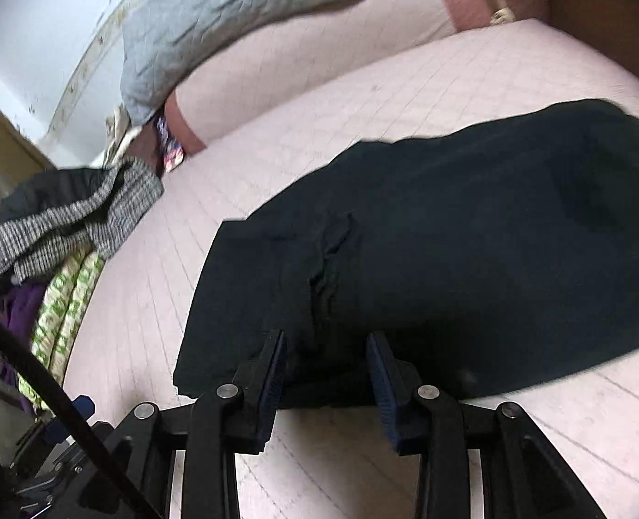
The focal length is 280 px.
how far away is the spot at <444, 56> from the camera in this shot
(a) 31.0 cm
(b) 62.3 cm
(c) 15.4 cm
a
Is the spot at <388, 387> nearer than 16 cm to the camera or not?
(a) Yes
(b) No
a
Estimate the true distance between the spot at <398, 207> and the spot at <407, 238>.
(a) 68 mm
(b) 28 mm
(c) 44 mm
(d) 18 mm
b
